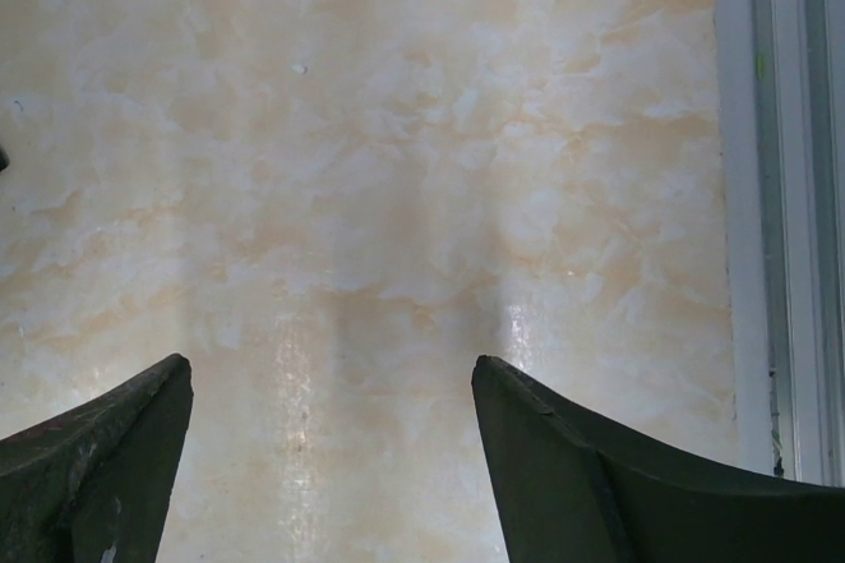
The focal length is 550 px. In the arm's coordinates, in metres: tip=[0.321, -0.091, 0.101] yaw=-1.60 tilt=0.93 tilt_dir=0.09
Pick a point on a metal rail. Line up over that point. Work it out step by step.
Metal rail: at (785, 236)
Spot straight below the gripper: (372, 350)
Gap right in the picture ≈ 0.163 m
Gap up in the picture ≈ 0.047 m
Picture right, in the arm's axes = (cos(yaw), sin(yaw)) = (cos(-1.60), sin(-1.60)) = (-0.029, -1.000)
Picture up, in the arm's axes = (-sin(yaw), cos(yaw)) = (1.000, -0.029)
Move = gap right · picture right + gap up · picture up = 0.163 · (-0.029, -1.000) + 0.047 · (1.000, -0.029) = (0.042, -0.164) m
New position = tip + move = (0.321, -0.091) + (0.042, -0.164) = (0.363, -0.255) m
Length of the move = √(0.042² + (-0.164)²) = 0.169 m
Lined up before the move (within 0.02 m)? 0.169 ≥ 0.02, so no
